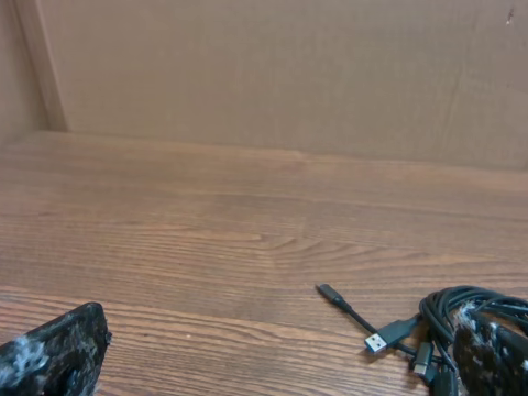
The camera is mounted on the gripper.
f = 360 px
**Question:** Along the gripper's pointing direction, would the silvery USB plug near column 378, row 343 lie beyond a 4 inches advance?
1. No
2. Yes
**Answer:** 2.

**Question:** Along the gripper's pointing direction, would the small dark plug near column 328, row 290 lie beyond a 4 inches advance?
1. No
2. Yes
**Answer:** 2.

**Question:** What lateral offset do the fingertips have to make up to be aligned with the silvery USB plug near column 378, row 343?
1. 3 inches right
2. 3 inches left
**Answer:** 1.

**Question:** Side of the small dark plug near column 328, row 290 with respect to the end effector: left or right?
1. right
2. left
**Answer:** 1.

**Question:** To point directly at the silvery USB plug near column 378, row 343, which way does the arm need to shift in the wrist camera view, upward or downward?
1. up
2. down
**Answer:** 2.

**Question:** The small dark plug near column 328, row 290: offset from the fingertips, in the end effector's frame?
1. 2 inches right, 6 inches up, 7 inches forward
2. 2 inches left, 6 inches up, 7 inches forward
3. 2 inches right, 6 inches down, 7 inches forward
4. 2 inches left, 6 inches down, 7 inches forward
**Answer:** 3.

